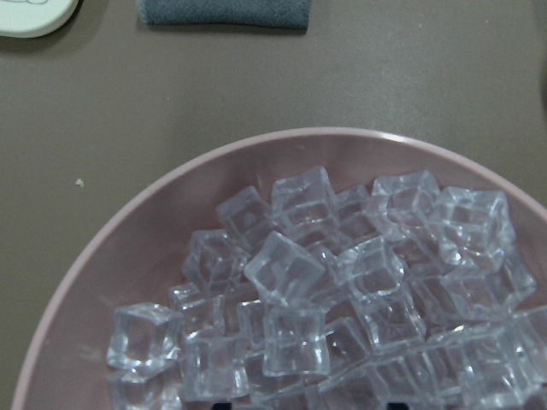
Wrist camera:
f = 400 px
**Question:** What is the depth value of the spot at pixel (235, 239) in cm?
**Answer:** About 17.4 cm.

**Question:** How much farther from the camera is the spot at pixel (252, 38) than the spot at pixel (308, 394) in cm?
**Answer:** About 12.3 cm.

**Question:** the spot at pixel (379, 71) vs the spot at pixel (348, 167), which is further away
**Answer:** The spot at pixel (379, 71).

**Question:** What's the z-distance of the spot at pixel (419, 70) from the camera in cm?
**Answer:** About 26.7 cm.

